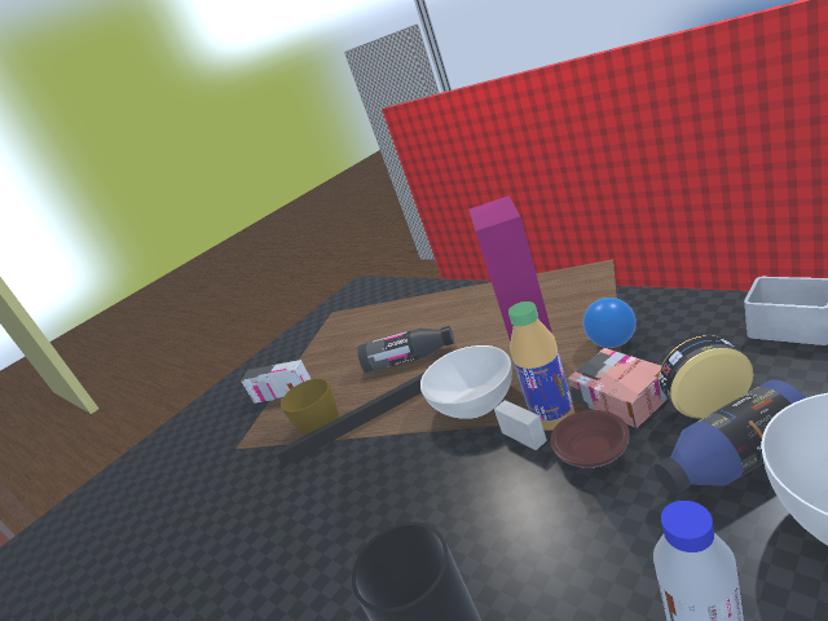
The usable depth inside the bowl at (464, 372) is 1.8 in.
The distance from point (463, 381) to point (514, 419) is 6.0 in.
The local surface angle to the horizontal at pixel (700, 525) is 1°.
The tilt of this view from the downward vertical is 64°.
